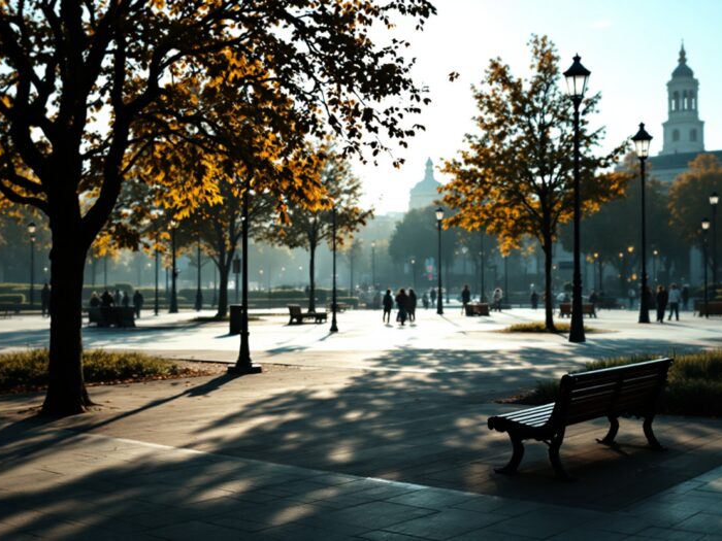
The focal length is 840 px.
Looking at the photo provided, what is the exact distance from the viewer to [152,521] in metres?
5.85

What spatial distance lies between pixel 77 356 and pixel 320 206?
4696mm

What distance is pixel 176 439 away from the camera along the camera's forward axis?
30.9 ft

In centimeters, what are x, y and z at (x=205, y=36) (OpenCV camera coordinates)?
(-230, -346, 1235)

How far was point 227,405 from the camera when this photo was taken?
1235 centimetres

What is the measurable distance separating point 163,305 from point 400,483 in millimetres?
66001

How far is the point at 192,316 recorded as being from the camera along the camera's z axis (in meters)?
48.8

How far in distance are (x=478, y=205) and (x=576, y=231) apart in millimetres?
8139

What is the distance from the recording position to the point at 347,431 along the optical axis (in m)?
9.83

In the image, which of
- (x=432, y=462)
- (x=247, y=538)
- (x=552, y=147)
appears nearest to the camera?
(x=247, y=538)

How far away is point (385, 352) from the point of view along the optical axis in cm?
2230

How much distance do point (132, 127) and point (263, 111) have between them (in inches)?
131

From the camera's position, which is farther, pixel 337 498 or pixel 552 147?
pixel 552 147

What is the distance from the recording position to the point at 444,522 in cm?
574

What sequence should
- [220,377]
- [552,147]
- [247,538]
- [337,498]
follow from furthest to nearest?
[552,147] > [220,377] > [337,498] > [247,538]

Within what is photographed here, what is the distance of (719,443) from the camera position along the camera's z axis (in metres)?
8.87

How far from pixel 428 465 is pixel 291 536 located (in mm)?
2567

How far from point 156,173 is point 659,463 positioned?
9630mm

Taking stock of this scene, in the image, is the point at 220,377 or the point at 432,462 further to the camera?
the point at 220,377

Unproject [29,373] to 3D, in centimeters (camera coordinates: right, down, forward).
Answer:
(-610, 190, 1534)

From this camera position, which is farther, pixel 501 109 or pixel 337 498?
pixel 501 109

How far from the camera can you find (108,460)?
26.9ft

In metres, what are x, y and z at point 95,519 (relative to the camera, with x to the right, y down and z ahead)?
(-1.89, 1.77, 5.92)
